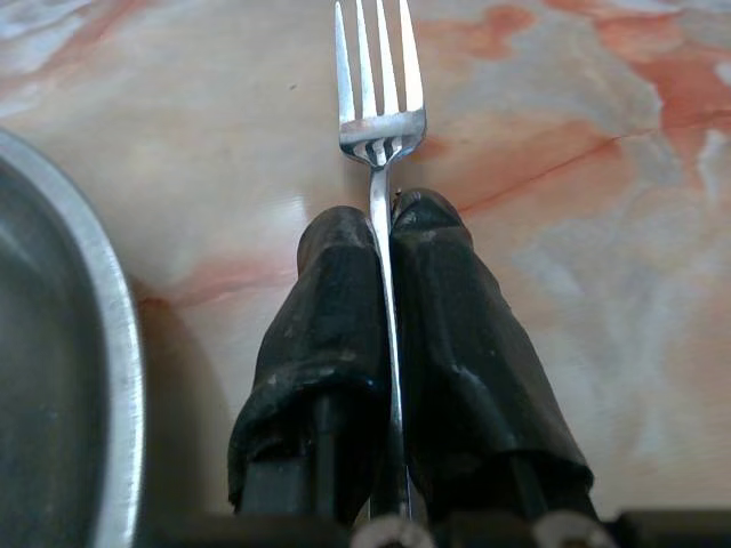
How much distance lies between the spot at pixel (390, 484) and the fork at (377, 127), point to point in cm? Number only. 8.3
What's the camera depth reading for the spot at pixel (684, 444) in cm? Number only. 9.0
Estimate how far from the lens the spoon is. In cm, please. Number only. Not in this picture
